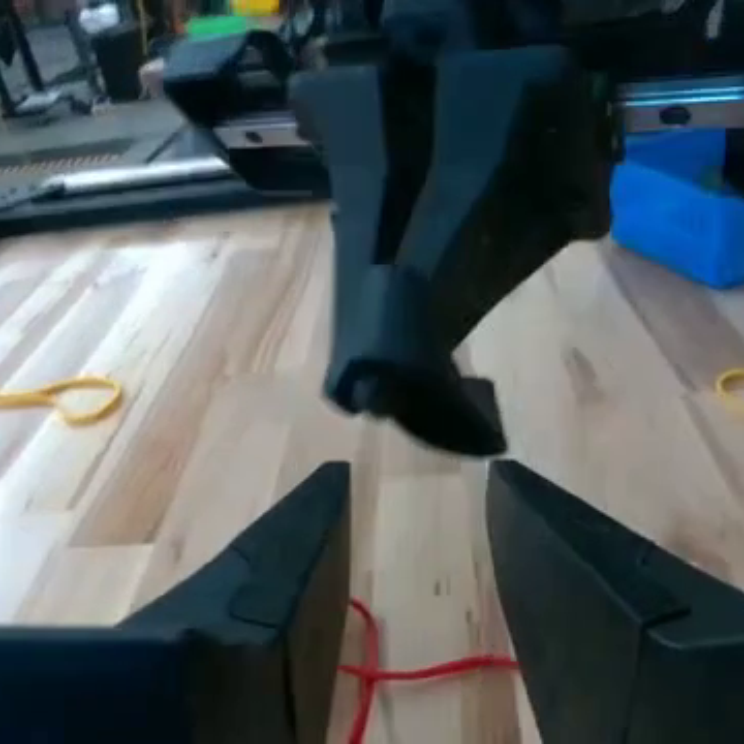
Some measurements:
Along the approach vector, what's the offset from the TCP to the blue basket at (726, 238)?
About 24.7 cm
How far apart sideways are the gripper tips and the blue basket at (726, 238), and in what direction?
17.2 cm right
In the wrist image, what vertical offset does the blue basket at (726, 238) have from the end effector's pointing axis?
0.6 cm up
